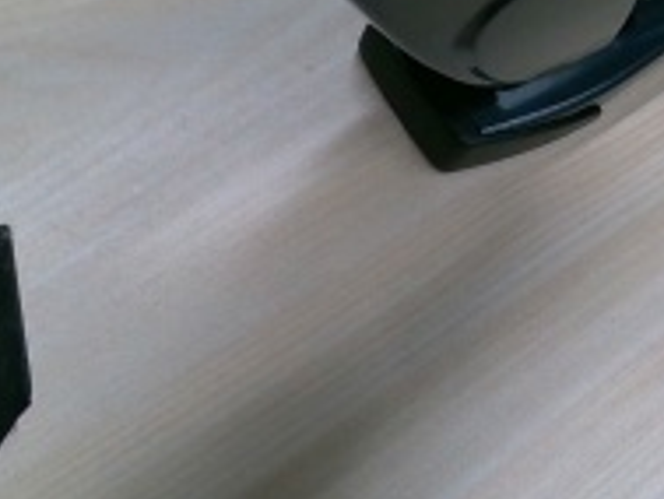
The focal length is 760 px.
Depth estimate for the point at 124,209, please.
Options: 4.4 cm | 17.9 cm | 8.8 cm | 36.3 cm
17.9 cm

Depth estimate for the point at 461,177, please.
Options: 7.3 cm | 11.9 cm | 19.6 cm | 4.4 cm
19.6 cm

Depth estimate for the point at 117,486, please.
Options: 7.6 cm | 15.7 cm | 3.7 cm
15.7 cm

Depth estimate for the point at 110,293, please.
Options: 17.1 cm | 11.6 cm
17.1 cm

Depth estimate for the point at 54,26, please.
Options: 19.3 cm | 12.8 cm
19.3 cm

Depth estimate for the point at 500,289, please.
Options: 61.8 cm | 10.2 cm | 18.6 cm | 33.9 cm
18.6 cm

